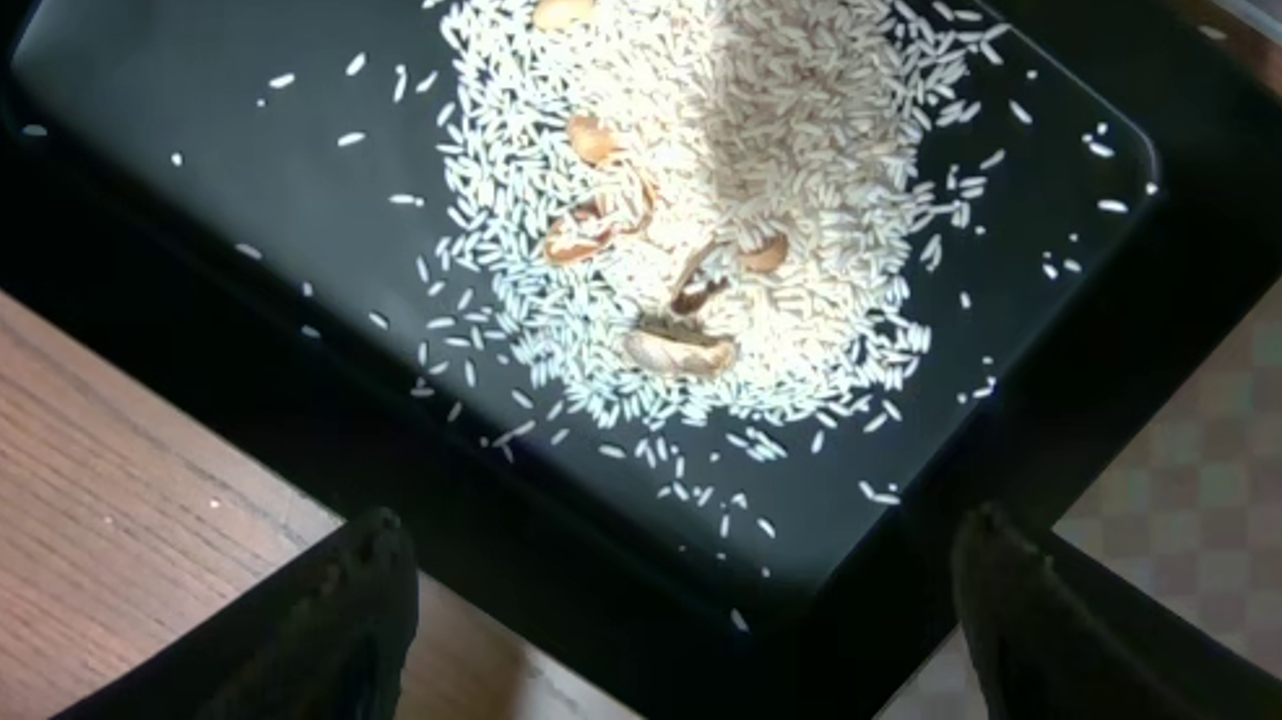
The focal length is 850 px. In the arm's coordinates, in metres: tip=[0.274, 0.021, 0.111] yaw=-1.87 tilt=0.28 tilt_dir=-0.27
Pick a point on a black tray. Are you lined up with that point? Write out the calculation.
Black tray: at (107, 256)
Going straight down, the gripper lands at: (678, 309)
Gap right in the image ≈ -0.138 m
Gap up in the image ≈ 0.012 m
Image right, in the arm's axes = (cos(yaw), sin(yaw)) = (cos(-1.87), sin(-1.87)) = (-0.295, -0.956)
Image up, in the arm's axes = (-sin(yaw), cos(yaw)) = (0.956, -0.295)
Move = gap right × image right + gap up × image up = -0.138 × (-0.295, -0.956) + 0.012 × (0.956, -0.295) = (0.052, 0.128) m
Target = tip + move = (0.274, 0.021) + (0.052, 0.128) = (0.326, 0.149) m
Distance to move = √(0.052² + 0.128²) = 0.138 m
Lined up (within 0.02 m)? 0.138 ≥ 0.02, so no
